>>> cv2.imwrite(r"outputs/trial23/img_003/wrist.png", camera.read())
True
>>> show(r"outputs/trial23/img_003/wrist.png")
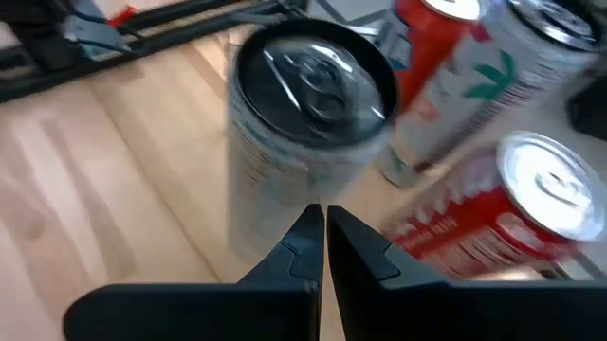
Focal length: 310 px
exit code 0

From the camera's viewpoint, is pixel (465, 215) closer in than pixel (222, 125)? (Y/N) Y
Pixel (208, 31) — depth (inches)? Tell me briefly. Depth: 20.0 in.
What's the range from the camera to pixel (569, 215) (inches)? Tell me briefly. Estimated at 5.2 in.
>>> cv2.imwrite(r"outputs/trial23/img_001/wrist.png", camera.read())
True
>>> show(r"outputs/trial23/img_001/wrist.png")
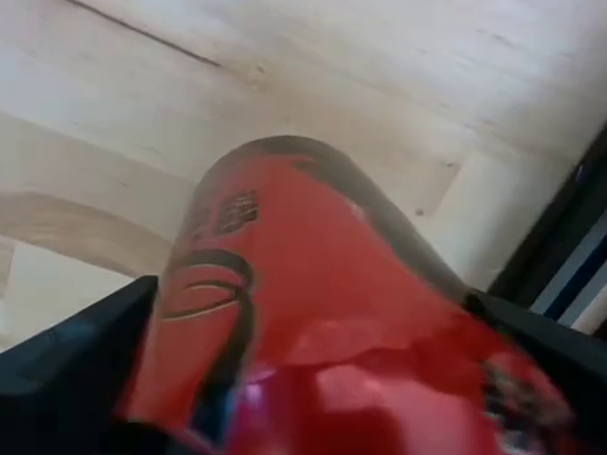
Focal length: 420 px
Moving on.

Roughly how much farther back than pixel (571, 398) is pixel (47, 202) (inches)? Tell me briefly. Close to 3.0 in.
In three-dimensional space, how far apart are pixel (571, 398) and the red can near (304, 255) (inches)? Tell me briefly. 1.8 in
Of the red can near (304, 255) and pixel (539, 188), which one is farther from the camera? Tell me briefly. Looks like pixel (539, 188).
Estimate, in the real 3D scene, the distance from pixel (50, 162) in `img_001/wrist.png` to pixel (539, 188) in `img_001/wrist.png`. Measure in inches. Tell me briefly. The distance is about 6.8 in.
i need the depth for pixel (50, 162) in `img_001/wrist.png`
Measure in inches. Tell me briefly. Looks like 5.4 in.
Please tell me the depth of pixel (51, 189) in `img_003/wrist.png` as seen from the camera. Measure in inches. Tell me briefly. Its depth is about 13.7 in.
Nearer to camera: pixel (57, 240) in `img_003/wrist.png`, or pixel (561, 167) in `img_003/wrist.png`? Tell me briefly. Pretty sure it's pixel (561, 167) in `img_003/wrist.png`.
